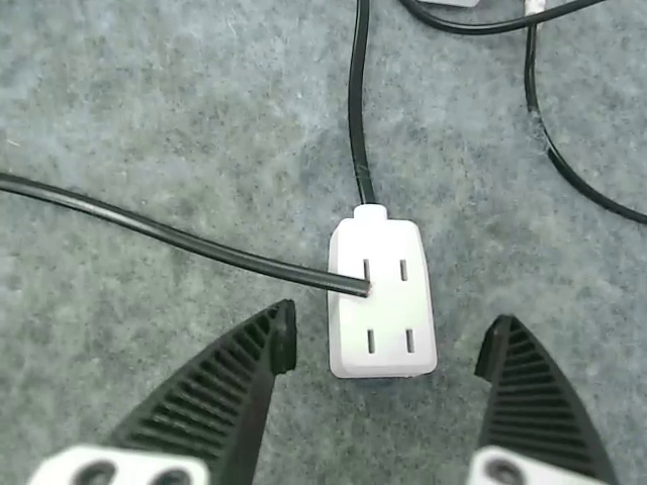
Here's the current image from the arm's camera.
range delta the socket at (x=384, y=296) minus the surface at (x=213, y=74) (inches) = -1.0
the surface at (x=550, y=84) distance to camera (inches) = 7.7
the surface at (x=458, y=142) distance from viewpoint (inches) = 7.1
